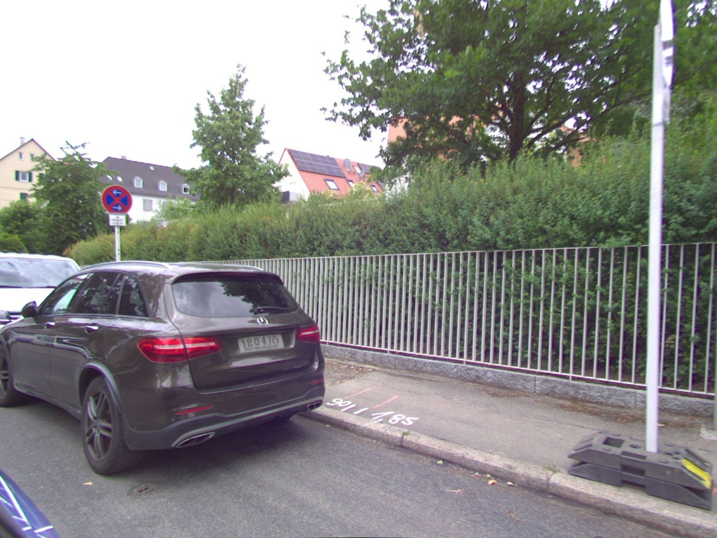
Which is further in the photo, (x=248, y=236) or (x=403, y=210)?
(x=248, y=236)

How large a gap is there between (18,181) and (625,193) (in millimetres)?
79363

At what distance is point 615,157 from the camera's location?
4942 millimetres

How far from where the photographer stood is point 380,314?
7.11 meters

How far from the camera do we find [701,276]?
172 inches

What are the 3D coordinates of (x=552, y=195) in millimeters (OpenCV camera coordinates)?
(2317, -849, 5307)

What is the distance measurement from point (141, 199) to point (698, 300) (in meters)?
65.7

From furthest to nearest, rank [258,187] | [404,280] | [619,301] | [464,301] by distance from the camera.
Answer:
[258,187], [404,280], [464,301], [619,301]

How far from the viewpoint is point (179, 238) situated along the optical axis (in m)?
11.5

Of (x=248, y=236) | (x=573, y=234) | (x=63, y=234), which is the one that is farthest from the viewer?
(x=63, y=234)

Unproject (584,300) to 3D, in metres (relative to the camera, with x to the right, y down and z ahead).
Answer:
(2.60, 0.35, 5.12)

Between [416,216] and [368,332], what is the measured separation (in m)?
2.03

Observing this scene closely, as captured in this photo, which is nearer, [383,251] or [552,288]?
[552,288]

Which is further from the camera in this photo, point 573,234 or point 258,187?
point 258,187

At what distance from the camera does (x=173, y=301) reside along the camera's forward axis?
11.0 feet

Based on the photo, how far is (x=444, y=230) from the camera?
6.21 meters

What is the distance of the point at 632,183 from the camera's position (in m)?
4.64

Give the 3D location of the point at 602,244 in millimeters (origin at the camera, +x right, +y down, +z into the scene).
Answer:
(2658, -260, 4833)

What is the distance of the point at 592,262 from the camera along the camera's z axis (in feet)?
16.4

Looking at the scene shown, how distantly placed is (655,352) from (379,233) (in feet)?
12.9

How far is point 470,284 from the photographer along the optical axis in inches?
236

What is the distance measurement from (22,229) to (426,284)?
39.4 meters

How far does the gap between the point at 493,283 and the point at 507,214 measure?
87cm
